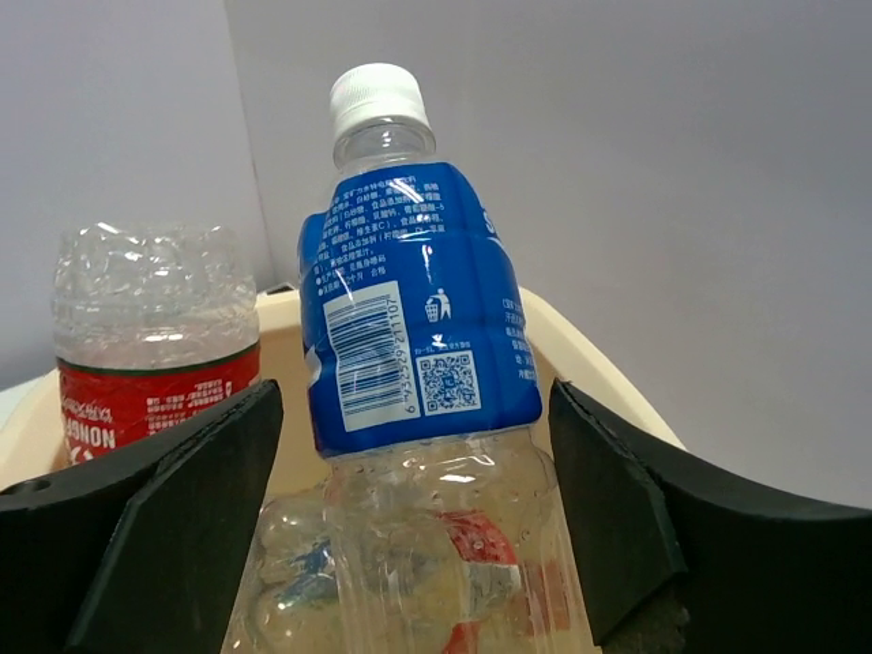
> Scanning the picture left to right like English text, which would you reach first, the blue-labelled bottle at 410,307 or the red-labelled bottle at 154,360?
the red-labelled bottle
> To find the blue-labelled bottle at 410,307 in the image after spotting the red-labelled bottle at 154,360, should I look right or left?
right
